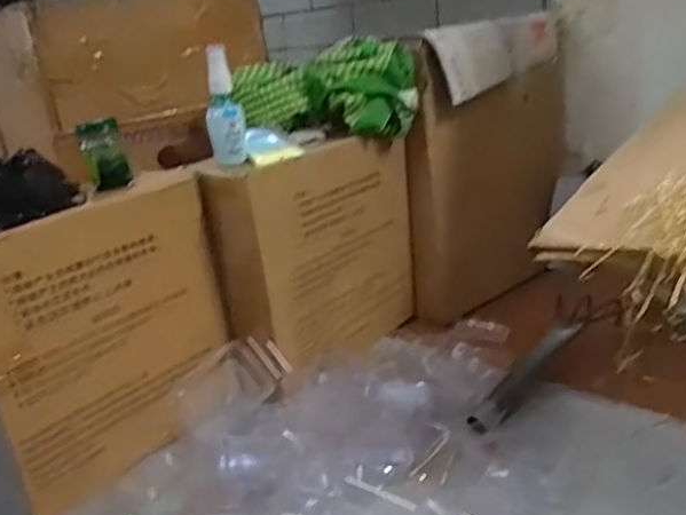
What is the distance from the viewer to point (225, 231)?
72.1 cm

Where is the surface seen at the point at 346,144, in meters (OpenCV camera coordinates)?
(0.004, -0.134, 0.798)

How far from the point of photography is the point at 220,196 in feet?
2.289

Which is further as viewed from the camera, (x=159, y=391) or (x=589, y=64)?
(x=589, y=64)

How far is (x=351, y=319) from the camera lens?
834 mm

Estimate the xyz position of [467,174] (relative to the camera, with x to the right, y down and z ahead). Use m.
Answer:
(0.174, -0.115, 0.939)

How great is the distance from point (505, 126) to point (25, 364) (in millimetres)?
714

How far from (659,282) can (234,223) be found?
417 millimetres

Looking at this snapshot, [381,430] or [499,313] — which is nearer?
[381,430]

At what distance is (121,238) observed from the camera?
25.41 inches

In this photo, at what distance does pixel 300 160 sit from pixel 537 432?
0.380 metres

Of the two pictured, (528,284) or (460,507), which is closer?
(460,507)

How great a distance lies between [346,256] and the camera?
819mm

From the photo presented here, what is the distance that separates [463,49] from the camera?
865mm

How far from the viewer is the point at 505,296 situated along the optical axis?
1.010m

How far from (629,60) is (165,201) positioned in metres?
0.723

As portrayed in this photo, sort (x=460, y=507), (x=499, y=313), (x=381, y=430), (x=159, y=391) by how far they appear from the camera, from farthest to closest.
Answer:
(x=499, y=313), (x=159, y=391), (x=381, y=430), (x=460, y=507)

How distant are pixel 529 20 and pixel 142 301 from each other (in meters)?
0.674

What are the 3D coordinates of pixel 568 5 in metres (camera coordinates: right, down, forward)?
(0.350, -0.391, 1.060)

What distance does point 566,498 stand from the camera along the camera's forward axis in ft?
1.883

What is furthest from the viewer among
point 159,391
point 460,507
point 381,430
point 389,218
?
point 389,218

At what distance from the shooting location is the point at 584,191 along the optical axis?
0.601 meters

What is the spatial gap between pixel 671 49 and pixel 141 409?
2.829ft
